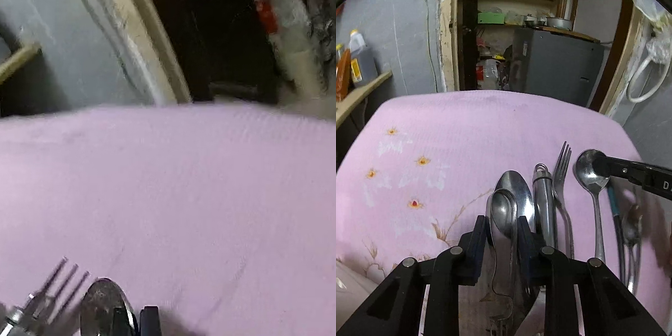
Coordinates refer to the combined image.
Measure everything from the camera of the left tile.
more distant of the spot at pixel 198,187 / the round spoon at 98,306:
the spot at pixel 198,187
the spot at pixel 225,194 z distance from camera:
16.8 cm
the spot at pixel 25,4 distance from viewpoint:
59.6 cm
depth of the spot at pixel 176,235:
16.0 cm
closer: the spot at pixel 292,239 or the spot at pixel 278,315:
the spot at pixel 278,315
